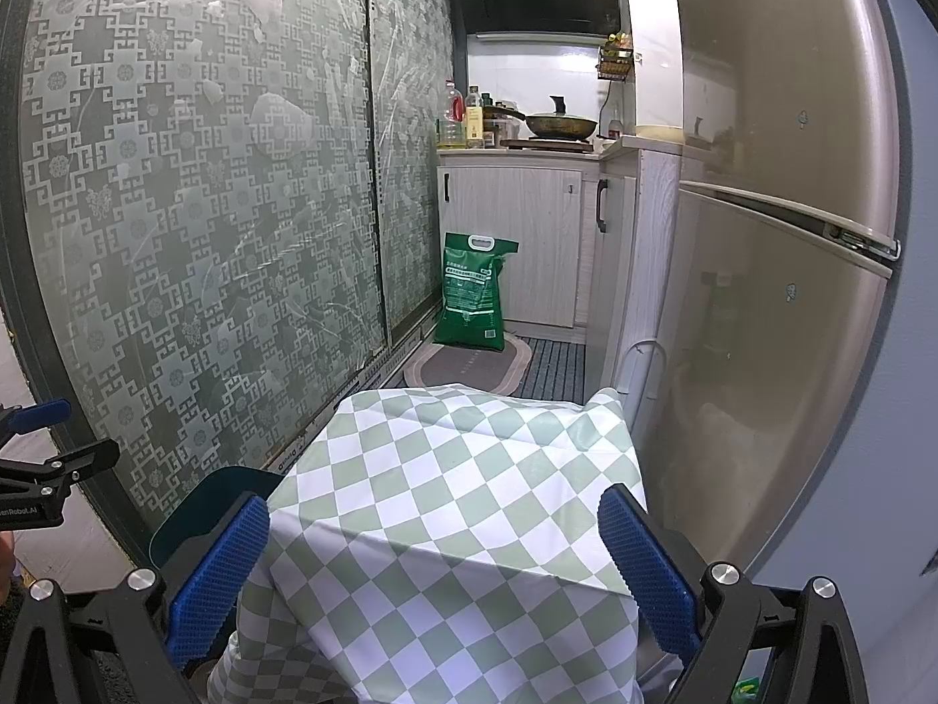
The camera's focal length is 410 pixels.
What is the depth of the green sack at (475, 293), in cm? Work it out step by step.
True size ≈ 42.1 cm
Edges: (469, 346), (482, 236)
Size in pixels = √((482 - 469)² + (346 - 236)²) = 111 px
Depth = focal length · true size / size in pixels = 410 · 42.1 / 111 = 155.5 cm
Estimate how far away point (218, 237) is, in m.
0.586
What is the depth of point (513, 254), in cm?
147.7
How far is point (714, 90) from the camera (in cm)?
24.7
